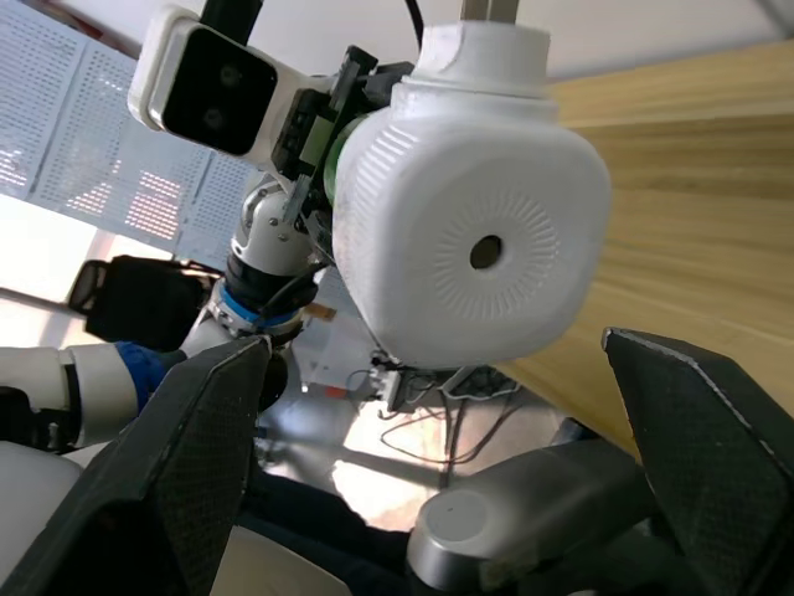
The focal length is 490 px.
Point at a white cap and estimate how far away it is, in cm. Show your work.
Location: (486, 56)
Edges: (422, 48), (546, 64)
Size in pixels = √((546 − 422)² + (64 − 48)²) = 125 px
Real size ≈ 2.3 cm
Distance = focal length × real size / size in pixels = 490 × 2.3 / 125 = 9.0 cm
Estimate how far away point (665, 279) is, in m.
0.345
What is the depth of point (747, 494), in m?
0.063
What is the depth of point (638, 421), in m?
0.091
